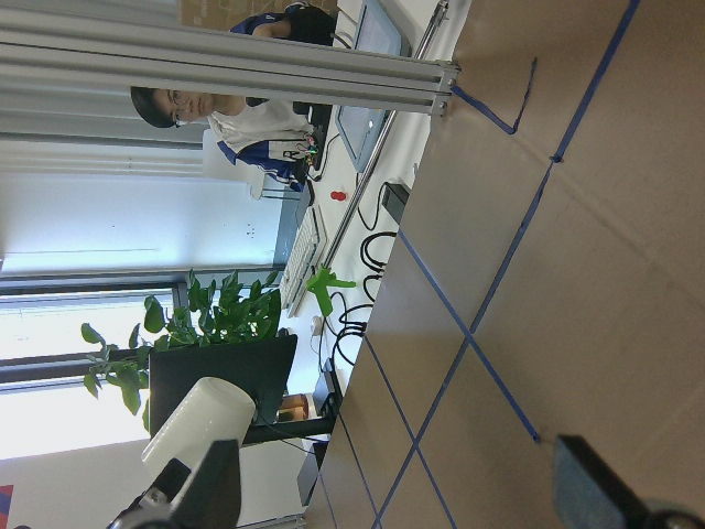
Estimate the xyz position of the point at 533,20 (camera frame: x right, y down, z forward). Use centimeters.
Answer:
(18.8, -25.6, 53.7)

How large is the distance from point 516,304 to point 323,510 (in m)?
0.895

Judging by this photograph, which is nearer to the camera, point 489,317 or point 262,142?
point 489,317

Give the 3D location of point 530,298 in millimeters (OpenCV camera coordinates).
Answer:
(190, 36, 555)

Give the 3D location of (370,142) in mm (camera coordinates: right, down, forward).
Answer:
(32, -242, 1018)

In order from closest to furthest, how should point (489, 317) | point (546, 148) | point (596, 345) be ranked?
point (596, 345)
point (546, 148)
point (489, 317)

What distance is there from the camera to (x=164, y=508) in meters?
0.362

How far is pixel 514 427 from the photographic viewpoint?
23.13 inches

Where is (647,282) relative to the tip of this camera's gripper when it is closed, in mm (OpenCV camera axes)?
(232, -42, 267)

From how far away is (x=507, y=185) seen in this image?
585mm

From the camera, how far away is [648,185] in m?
0.423

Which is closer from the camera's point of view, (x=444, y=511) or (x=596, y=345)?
(x=596, y=345)

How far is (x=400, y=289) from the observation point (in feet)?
2.736

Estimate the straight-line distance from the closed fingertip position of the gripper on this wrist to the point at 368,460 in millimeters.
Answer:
876

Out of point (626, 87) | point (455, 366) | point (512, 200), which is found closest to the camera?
point (626, 87)

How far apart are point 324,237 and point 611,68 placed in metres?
0.946

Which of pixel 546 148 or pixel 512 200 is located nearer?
pixel 546 148

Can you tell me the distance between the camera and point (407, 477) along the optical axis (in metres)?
0.832

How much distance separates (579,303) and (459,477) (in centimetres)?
33.0

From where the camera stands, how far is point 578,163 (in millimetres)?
489

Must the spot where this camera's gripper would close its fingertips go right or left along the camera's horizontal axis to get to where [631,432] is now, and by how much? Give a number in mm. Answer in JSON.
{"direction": "right", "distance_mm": 230}

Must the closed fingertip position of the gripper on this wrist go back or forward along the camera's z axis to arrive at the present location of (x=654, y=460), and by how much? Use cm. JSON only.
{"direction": "forward", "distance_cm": 26.5}

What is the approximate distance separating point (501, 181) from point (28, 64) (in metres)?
0.504

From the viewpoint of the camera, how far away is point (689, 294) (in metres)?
0.395

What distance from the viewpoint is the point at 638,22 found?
426mm

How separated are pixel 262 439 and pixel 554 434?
87.3cm

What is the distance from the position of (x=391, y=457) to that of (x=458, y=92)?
1.984 ft
